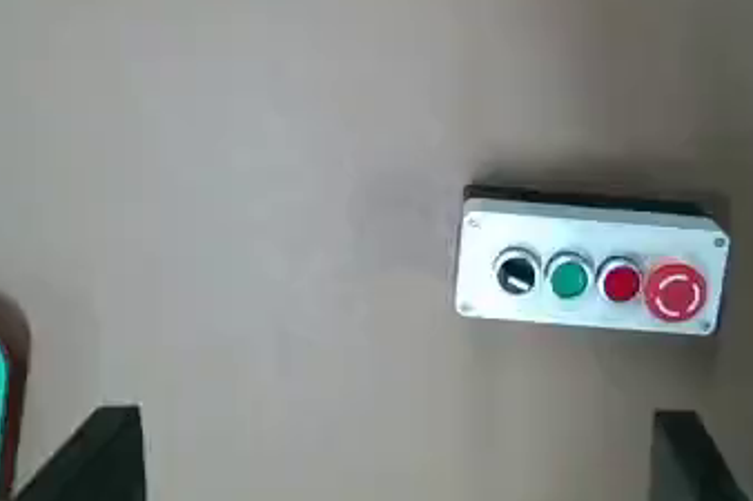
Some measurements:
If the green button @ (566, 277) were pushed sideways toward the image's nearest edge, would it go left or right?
right
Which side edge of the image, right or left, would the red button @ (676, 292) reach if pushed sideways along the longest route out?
left
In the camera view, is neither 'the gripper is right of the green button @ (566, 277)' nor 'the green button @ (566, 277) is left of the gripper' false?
no
